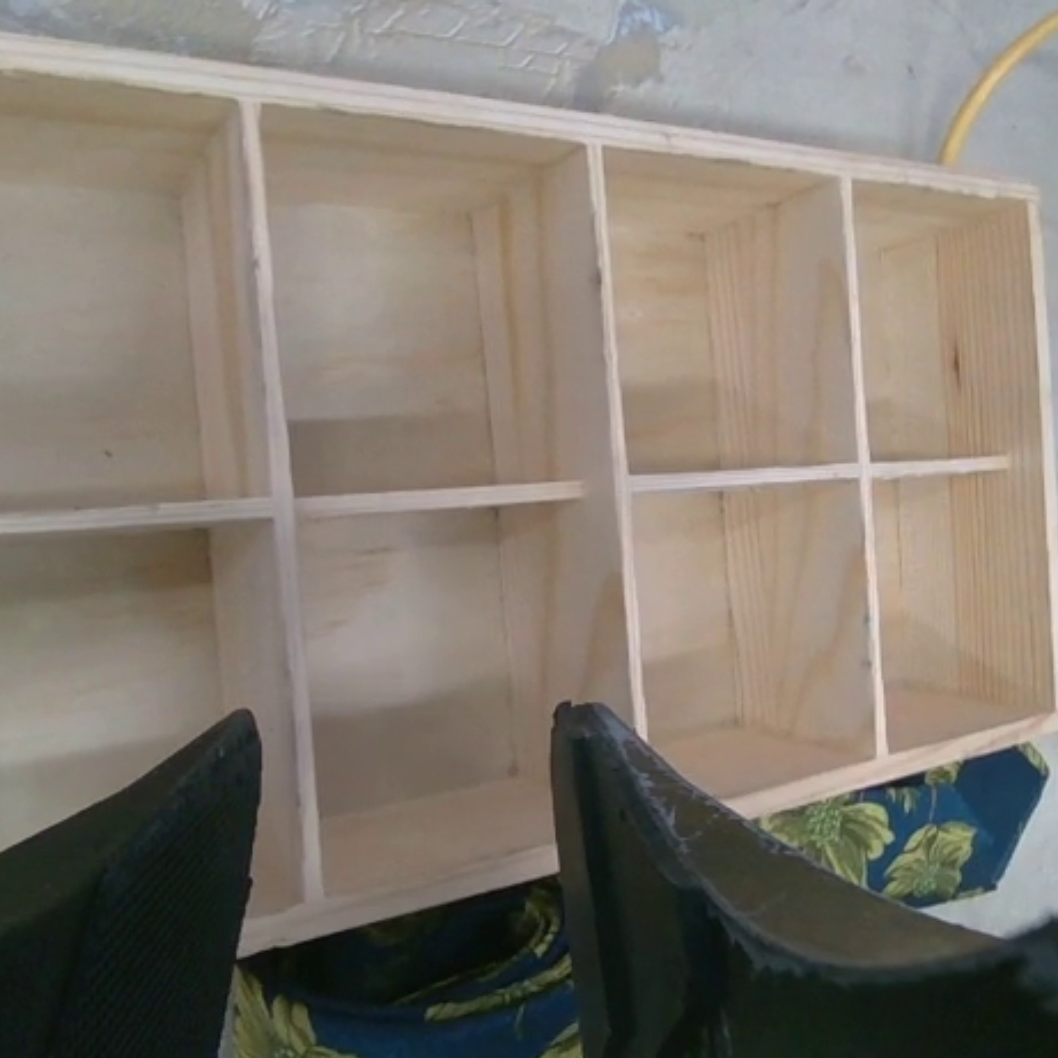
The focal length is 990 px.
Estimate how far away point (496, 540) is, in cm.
26.0
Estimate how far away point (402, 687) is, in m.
0.247
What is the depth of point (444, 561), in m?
0.252
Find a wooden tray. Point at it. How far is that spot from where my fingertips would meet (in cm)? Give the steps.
Where the fingertips would meet: at (422, 728), depth ≈ 14.8 cm
Wooden tray: at (389, 414), depth ≈ 24.6 cm
Ahead = object depth - fingertip depth = 24.6 - 14.8 = 9.8 cm
Right of the fingertips ≈ -1.3 cm
Down from the fingertips ≈ -6.1 cm
Distance = √(ahead² + right² + down²) = √(9.8² + (-1.3)² + (-6.1)²) = 11.6 cm
